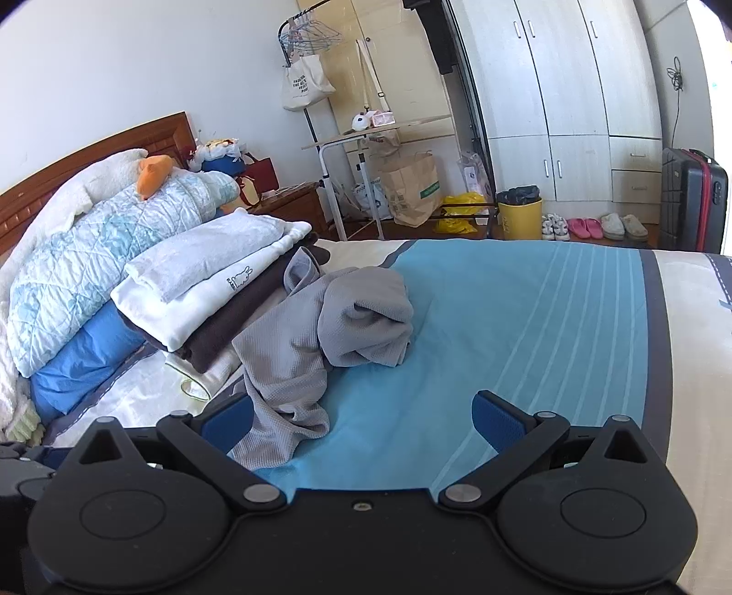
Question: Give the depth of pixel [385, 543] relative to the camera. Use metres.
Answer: 0.05

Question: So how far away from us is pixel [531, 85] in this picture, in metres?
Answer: 1.23

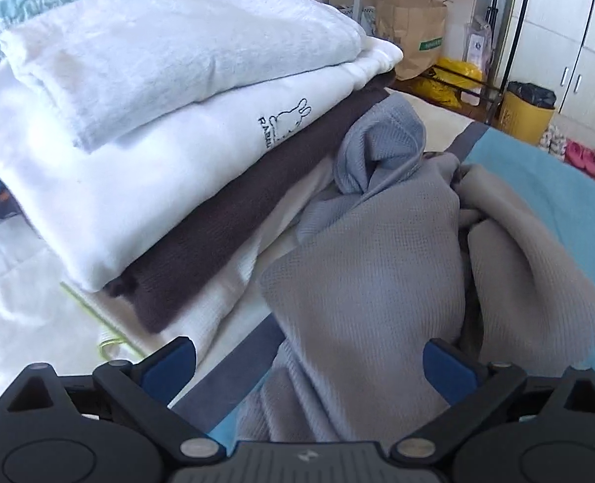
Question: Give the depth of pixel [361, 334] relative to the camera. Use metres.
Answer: 0.20

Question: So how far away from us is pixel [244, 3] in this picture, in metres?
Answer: 0.26

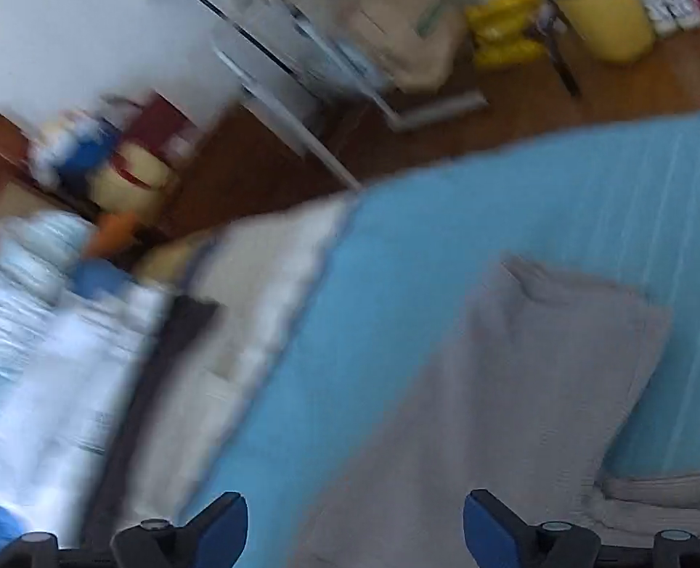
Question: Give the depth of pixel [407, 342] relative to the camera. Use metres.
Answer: 0.44

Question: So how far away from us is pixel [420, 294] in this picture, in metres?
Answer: 0.47

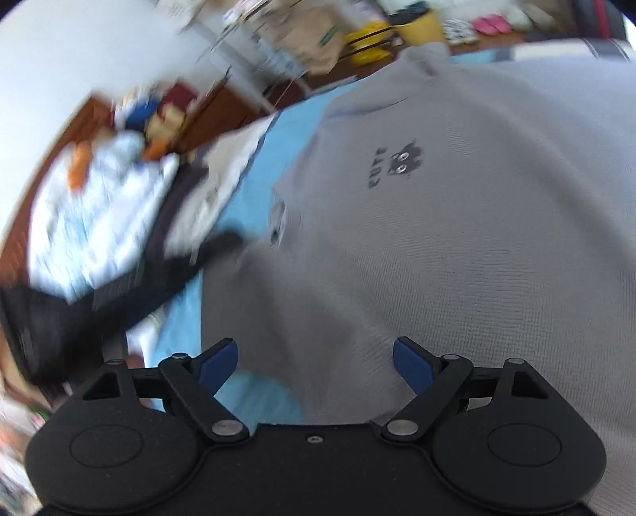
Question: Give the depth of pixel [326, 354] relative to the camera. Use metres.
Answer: 0.26

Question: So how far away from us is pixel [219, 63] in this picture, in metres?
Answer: 1.43

